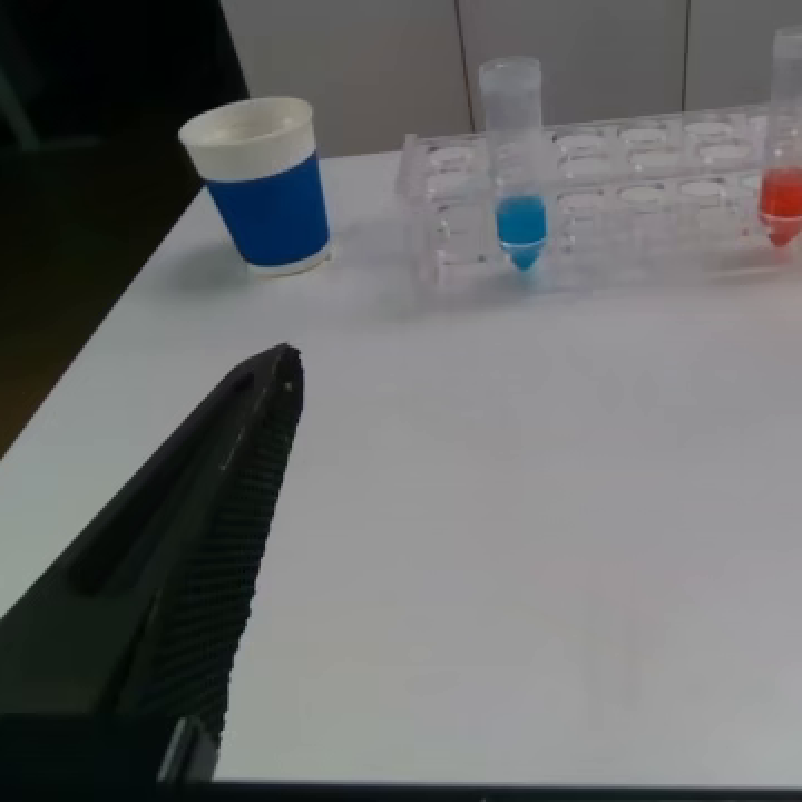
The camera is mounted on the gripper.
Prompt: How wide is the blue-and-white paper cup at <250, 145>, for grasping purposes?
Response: 64 mm

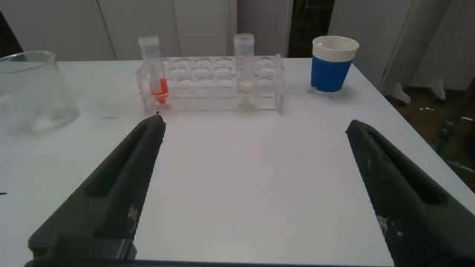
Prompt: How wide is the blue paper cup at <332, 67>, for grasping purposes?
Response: 64 mm

